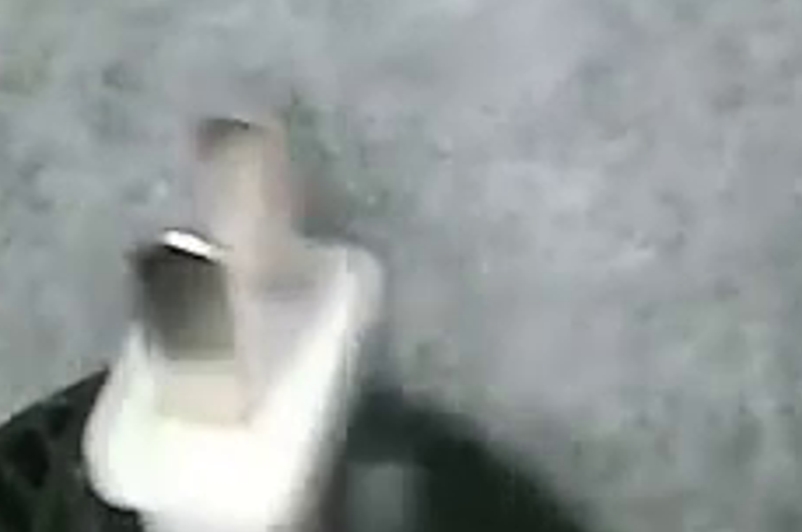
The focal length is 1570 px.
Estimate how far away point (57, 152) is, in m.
0.115
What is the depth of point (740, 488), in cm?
12.8
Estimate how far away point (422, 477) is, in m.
0.114
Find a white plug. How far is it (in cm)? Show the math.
Location: (215, 432)
Endpoints: (95, 410), (343, 433)
Span in pixels = sqrt((343 - 95)^2 + (433 - 410)^2) = 249 px
Physical span ≈ 1.8 cm
Depth = focal length * physical span / span in pixels = 1570 * 1.8 / 249 = 11.3 cm
